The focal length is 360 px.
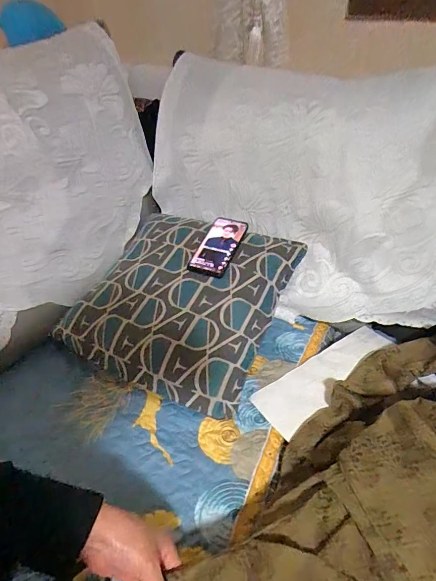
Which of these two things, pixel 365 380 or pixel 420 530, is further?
pixel 365 380

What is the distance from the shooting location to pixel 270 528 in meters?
0.42

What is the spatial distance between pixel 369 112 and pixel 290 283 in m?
0.36

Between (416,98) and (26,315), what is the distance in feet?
2.77

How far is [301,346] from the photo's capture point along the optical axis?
29.73 inches

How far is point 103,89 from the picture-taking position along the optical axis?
0.71 meters

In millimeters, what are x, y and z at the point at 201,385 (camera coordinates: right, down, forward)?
(-27, 155, 583)

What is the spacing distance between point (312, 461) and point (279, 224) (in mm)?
465

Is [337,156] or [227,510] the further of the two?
[337,156]

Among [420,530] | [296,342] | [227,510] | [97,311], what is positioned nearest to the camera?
[420,530]

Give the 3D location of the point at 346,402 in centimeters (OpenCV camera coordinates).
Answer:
(21.3, 18.6, 59.2)

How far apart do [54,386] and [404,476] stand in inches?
21.88

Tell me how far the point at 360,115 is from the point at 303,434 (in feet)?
1.94

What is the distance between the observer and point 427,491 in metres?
0.41

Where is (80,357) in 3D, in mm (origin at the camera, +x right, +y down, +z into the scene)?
(-250, 123, 650)

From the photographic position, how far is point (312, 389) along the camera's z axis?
65.3 centimetres

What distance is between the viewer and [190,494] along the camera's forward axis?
1.649ft

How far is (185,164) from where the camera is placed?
0.82 meters

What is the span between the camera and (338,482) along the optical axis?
44.2 centimetres

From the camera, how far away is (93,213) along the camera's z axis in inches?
29.84

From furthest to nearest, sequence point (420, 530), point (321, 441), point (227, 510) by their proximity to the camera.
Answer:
point (321, 441)
point (227, 510)
point (420, 530)

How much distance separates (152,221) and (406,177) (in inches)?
21.39

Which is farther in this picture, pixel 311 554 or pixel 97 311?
pixel 97 311
